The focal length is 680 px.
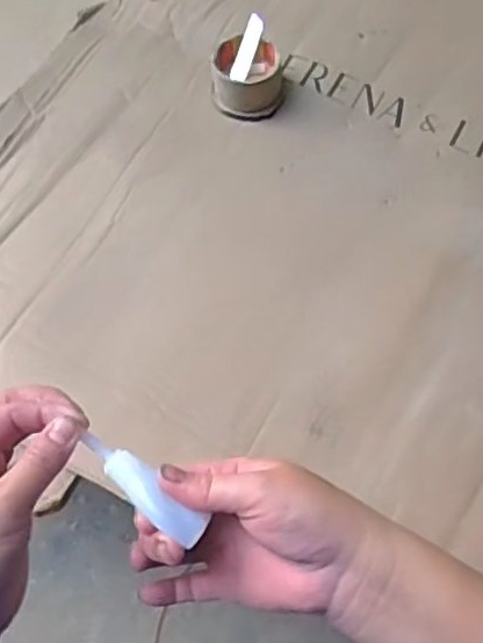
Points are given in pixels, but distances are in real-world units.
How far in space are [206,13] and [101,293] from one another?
1.447ft

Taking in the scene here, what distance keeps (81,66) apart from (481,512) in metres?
0.715

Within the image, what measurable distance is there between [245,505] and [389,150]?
60.9 cm

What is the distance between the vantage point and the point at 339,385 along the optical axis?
702mm

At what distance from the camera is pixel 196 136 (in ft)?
2.716

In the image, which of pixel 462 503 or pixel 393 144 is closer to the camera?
pixel 462 503

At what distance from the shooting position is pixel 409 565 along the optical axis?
0.331m

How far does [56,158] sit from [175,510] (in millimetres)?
598

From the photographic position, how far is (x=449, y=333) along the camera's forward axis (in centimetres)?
72.9

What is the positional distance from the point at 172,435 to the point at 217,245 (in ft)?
0.739

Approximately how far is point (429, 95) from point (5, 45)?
558 millimetres

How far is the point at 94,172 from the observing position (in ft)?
2.680

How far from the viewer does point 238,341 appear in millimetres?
720

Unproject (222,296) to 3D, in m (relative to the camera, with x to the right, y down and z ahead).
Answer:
(-0.021, -0.027, 0.745)

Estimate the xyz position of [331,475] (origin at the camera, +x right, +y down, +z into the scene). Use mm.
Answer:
(88, 151, 654)

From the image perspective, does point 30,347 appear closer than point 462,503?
No

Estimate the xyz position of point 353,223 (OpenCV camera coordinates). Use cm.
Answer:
(13.1, -11.4, 79.0)

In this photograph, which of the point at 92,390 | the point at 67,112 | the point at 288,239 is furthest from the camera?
the point at 67,112

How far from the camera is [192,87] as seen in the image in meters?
0.867

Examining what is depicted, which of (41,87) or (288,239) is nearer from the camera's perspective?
(288,239)

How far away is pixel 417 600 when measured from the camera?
0.330 meters

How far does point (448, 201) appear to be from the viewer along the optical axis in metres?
0.797

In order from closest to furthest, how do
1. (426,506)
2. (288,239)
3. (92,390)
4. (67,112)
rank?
(426,506)
(92,390)
(288,239)
(67,112)
